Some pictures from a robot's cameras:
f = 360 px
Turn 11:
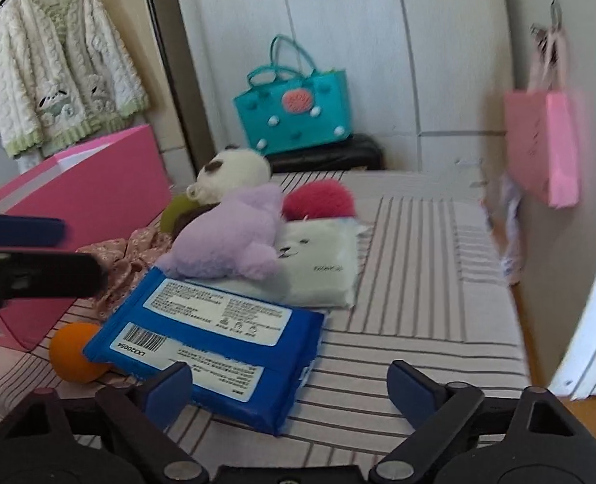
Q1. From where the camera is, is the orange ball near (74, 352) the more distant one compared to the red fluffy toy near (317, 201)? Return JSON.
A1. {"result": false}

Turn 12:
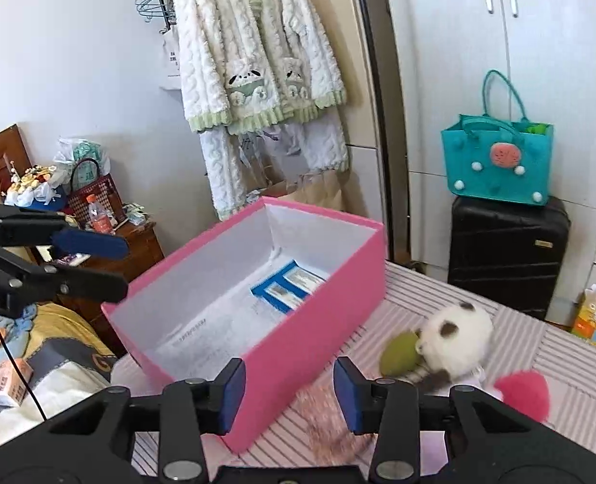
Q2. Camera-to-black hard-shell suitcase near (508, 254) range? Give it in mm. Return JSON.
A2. {"result_mm": 836}

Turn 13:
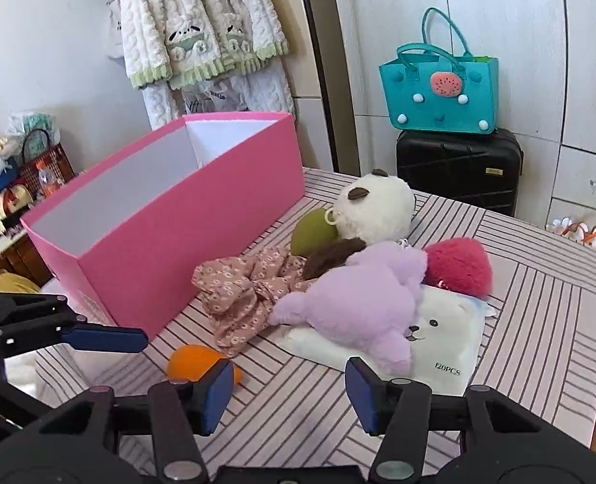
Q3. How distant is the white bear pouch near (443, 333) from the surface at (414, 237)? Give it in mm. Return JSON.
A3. {"result_mm": 140}

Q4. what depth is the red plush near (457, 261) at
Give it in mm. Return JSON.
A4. {"result_mm": 261}

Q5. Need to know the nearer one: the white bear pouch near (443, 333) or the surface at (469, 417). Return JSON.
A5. {"result": "surface at (469, 417)"}

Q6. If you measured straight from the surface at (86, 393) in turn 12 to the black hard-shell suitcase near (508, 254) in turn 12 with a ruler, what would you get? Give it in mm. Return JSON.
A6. {"result_mm": 1095}

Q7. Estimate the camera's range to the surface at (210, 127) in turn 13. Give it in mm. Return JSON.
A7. {"result_mm": 464}

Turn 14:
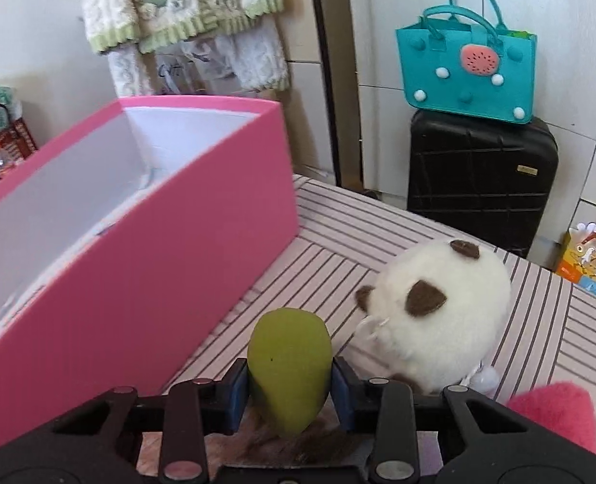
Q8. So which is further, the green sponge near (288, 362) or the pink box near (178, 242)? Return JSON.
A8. {"result": "pink box"}

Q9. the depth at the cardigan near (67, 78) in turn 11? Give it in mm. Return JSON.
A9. {"result_mm": 870}

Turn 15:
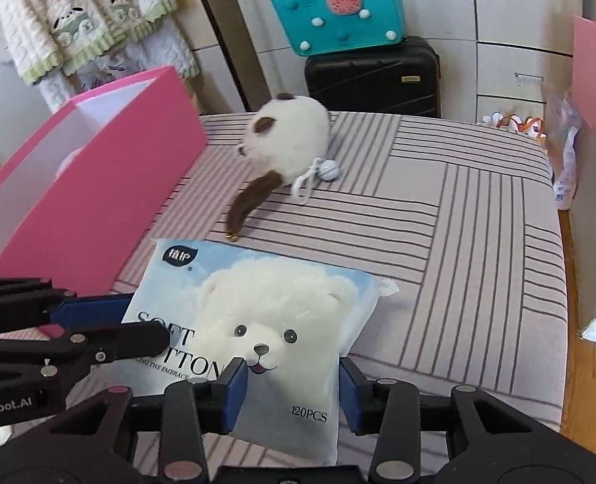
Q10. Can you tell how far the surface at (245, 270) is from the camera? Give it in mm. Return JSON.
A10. {"result_mm": 179}

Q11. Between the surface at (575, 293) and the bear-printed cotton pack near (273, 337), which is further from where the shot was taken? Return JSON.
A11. {"result": "surface at (575, 293)"}

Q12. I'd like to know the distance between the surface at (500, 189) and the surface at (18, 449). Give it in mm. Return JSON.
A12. {"result_mm": 317}

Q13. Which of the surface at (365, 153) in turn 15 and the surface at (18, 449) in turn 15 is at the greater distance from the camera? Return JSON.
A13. {"result": "surface at (365, 153) in turn 15"}

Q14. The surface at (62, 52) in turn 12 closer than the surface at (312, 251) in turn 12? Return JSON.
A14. {"result": false}

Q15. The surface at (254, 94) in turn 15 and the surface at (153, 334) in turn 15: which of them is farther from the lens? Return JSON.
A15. {"result": "surface at (254, 94) in turn 15"}

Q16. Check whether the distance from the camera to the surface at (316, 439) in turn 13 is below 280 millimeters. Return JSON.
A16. {"result": true}

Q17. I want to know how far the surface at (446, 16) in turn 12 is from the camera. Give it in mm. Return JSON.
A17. {"result_mm": 802}

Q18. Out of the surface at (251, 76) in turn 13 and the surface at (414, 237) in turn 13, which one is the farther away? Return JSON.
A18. {"result": "surface at (251, 76) in turn 13"}

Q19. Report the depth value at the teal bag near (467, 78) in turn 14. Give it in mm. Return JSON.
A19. {"result_mm": 619}

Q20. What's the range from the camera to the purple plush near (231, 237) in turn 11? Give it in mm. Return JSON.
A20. {"result_mm": 217}

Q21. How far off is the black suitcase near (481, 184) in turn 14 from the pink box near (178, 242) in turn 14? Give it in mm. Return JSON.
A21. {"result_mm": 713}

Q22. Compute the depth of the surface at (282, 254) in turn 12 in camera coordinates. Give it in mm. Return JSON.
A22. {"result_mm": 548}

